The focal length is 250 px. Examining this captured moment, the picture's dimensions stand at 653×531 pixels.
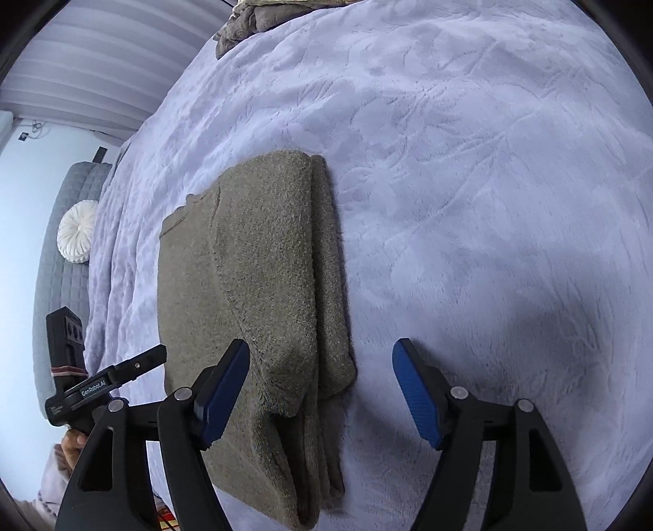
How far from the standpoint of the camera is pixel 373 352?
131mm

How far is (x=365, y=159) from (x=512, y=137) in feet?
0.290

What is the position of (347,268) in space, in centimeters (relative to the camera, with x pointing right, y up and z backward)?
(1.5, 0.5, -14.7)

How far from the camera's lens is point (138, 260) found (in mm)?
439

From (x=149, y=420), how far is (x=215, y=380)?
0.031 meters

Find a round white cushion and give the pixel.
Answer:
(75, 233)

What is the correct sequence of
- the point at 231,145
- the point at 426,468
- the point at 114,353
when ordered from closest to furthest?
1. the point at 426,468
2. the point at 231,145
3. the point at 114,353

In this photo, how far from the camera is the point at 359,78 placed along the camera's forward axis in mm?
135

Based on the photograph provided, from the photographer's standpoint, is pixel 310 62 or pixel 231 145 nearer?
pixel 310 62

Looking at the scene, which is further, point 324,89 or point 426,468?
point 324,89

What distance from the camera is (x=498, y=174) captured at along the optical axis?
0.088 m

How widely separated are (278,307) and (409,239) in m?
0.078

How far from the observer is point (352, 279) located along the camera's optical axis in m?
0.145

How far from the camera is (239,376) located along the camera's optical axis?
0.323ft

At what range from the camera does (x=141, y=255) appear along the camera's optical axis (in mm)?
427

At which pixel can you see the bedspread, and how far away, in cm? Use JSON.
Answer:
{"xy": [489, 184], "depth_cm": 9.2}

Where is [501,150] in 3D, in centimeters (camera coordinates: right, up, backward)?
(8.5, 6.0, -8.5)

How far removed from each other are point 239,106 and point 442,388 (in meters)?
0.315

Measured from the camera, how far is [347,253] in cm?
14.8
